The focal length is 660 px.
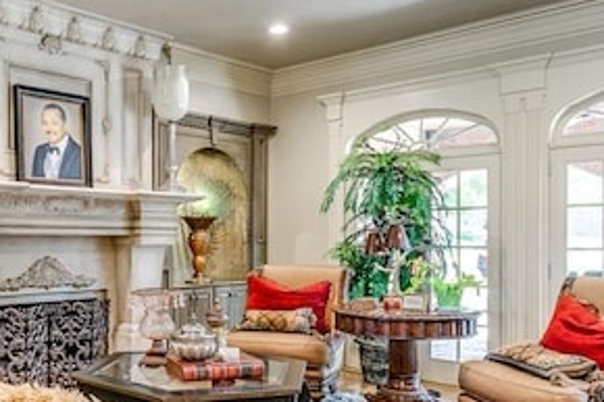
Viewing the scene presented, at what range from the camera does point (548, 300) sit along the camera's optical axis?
4997mm

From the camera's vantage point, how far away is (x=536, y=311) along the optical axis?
502 cm

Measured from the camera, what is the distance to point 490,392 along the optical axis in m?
3.51

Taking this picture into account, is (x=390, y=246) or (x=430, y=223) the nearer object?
(x=390, y=246)

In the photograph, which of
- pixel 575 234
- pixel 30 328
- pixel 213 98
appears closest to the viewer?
pixel 30 328

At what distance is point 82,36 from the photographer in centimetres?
459

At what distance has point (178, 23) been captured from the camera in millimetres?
4959

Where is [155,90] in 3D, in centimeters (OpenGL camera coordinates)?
(-114, 85, -501)

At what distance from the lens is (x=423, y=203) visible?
203 inches

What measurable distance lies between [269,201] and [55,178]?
252cm

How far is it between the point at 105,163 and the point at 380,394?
2.48 metres

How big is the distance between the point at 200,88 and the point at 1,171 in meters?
2.18

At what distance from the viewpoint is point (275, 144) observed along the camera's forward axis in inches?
254

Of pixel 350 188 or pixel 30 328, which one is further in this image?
pixel 350 188

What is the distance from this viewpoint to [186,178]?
5694mm

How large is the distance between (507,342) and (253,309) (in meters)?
1.88

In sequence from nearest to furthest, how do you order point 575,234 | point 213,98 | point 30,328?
point 30,328 < point 575,234 < point 213,98

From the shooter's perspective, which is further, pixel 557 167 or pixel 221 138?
pixel 221 138

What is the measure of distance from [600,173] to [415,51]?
167cm

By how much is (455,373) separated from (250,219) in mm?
2202

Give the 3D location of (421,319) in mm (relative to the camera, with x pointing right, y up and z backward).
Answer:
(649, -676, -3858)

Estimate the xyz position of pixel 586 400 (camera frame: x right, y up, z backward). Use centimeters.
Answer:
(124, -91, -319)

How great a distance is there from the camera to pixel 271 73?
646 centimetres
